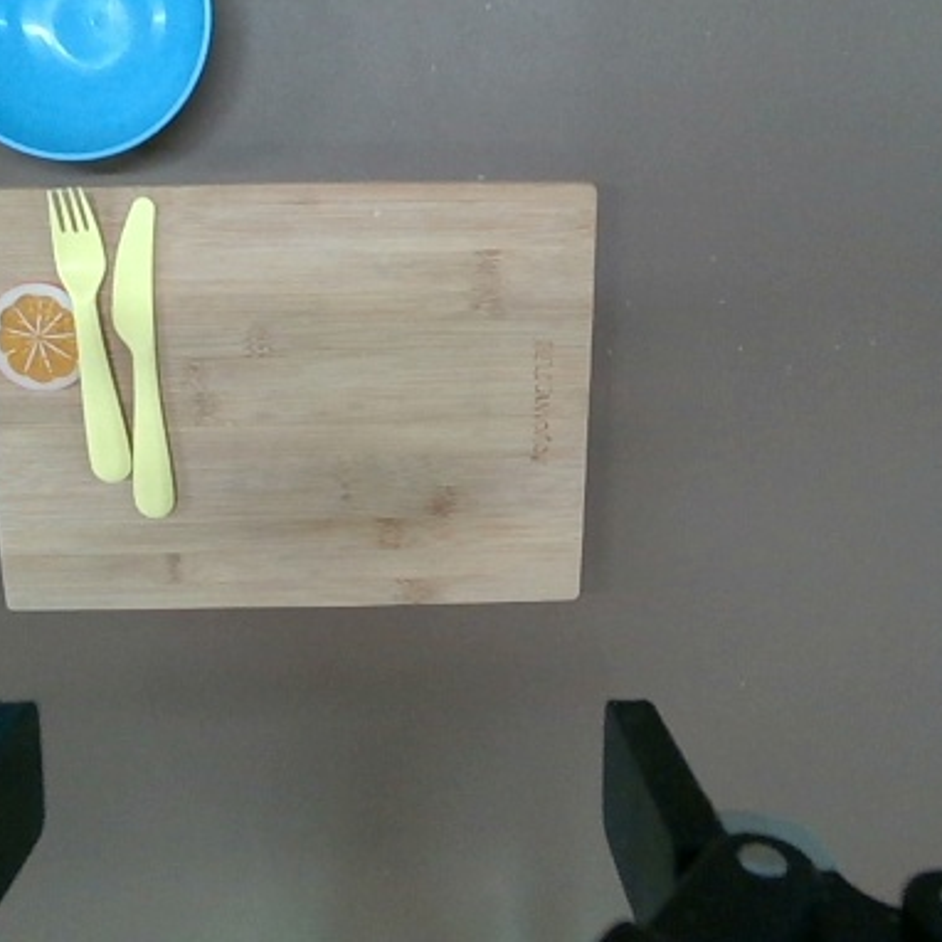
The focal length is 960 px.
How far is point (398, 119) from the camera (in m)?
0.497
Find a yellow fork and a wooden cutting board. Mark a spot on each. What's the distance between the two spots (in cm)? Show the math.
Yellow fork: pixel (90, 339), depth: about 49.9 cm
Wooden cutting board: pixel (329, 403), depth: about 51.7 cm
Difference in the image plane: about 12.9 cm
Depth difference = 51.7 - 49.9 = 1.8 cm
Distance = sqrt(difference in the image plane^2 + depth difference^2) = sqrt(12.9^2 + 1.8^2) = 13.0 cm
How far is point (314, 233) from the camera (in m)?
0.496
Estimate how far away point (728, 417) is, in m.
0.540
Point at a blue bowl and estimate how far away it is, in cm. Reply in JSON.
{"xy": [65, 1], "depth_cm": 46.5}
